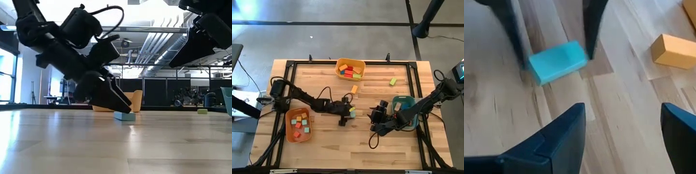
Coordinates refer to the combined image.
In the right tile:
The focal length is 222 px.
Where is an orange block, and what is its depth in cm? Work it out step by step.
Location: (676, 50)
Edges: (673, 67), (679, 38)
Size in pixels = √((679 - 673)² + (67 - 38)²) = 30 px
True size ≈ 4.0 cm
Distance = focal length · true size / size in pixels = 222 · 4.0 / 30 = 29.6 cm
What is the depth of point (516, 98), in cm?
21.0
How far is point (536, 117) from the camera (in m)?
0.208
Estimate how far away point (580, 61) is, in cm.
24.2
